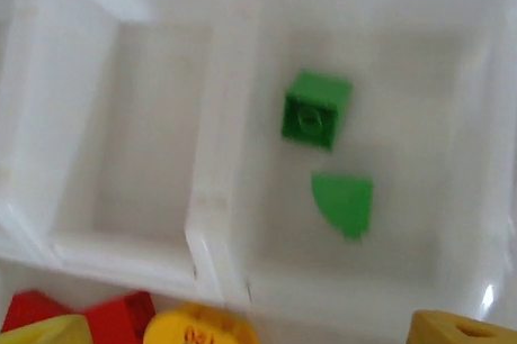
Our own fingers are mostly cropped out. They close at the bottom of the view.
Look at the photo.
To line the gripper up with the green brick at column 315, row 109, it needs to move 3.9 cm right.
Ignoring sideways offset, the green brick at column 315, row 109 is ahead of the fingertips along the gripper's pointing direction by 16.7 cm.
